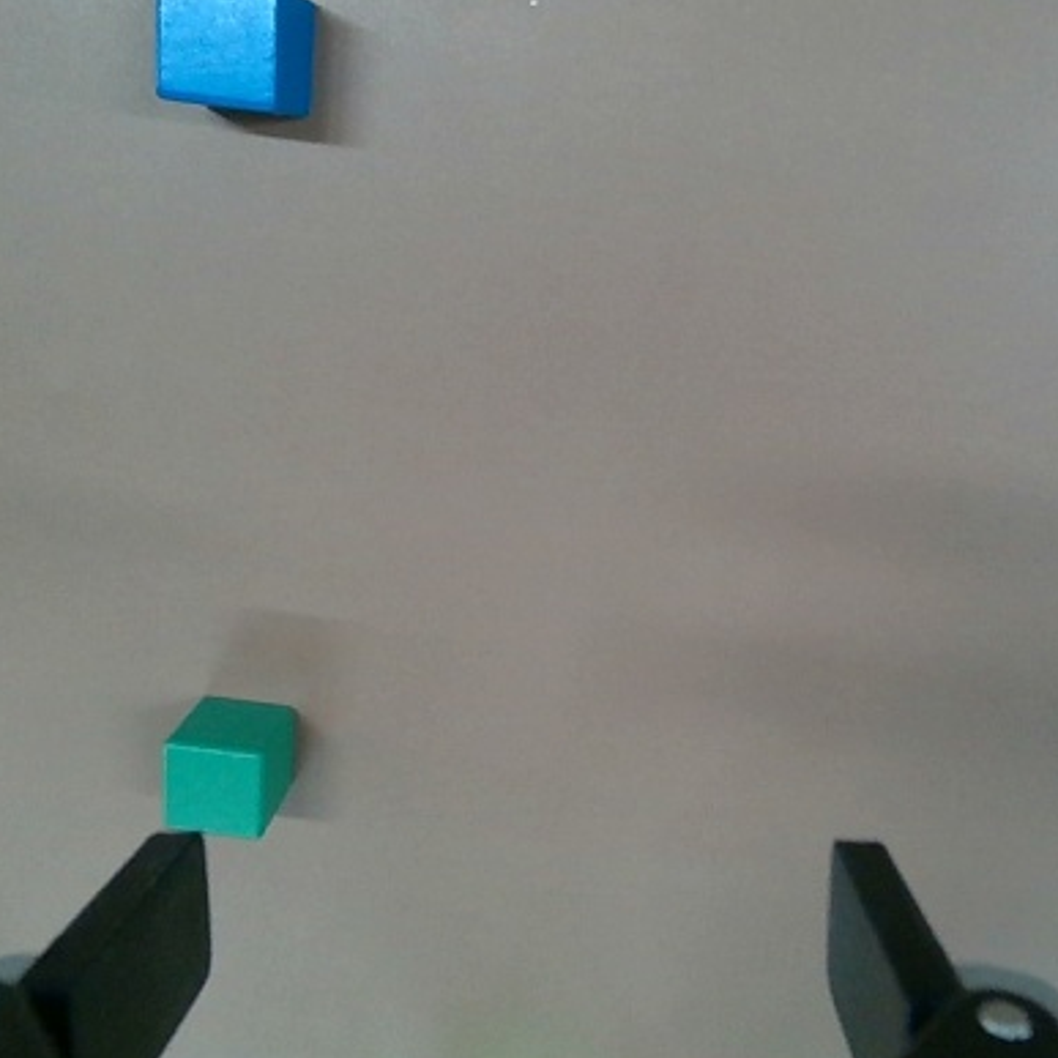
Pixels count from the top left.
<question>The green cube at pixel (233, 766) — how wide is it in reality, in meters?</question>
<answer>The true width of the green cube at pixel (233, 766) is 0.066 meters.</answer>
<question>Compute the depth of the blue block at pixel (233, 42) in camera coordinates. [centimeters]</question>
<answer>From the viewpoint of this photo, the blue block at pixel (233, 42) is 42.0 centimeters away.</answer>
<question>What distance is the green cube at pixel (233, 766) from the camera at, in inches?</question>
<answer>In camera coordinates, the green cube at pixel (233, 766) has a depth of 20.0 inches.</answer>
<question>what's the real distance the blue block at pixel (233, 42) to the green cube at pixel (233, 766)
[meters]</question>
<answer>The blue block at pixel (233, 42) and the green cube at pixel (233, 766) are 0.326 meters apart.</answer>
